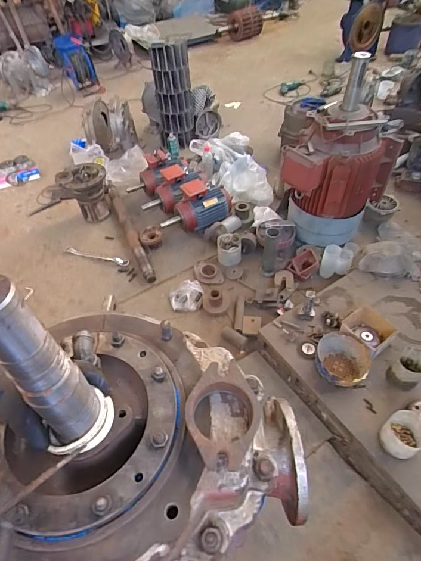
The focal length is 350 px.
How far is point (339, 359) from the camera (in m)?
1.18
